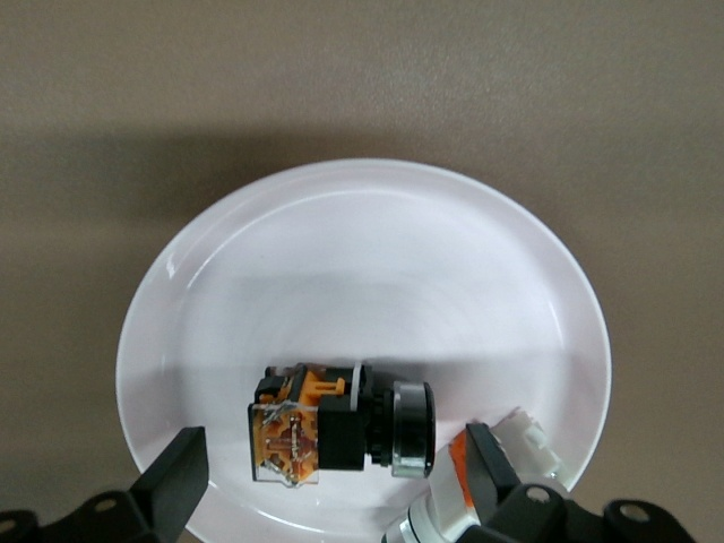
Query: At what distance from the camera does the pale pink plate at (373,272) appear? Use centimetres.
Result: 16.7 cm
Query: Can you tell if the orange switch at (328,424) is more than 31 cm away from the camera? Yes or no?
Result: No
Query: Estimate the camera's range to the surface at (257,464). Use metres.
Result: 0.158 m
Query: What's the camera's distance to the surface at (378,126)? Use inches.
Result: 6.1 in
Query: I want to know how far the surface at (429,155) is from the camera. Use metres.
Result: 0.158 m
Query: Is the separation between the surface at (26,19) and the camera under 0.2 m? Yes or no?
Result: Yes
